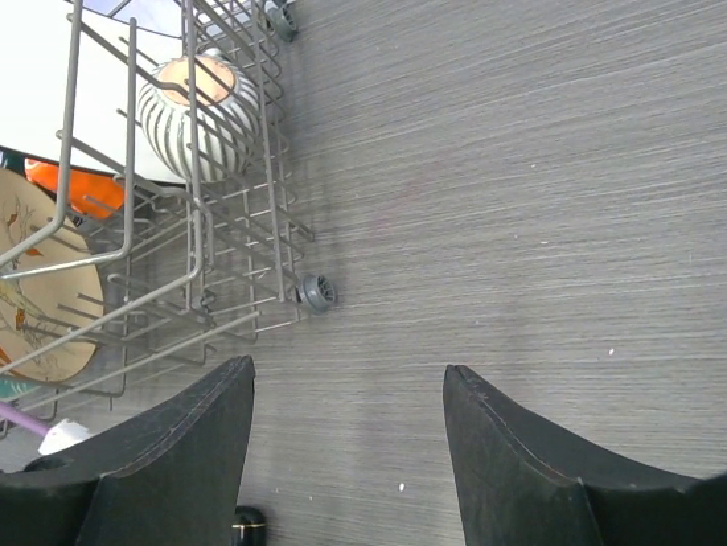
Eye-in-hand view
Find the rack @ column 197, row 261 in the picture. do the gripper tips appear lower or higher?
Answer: Lower.
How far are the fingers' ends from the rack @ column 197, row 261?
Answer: 18.4 centimetres.
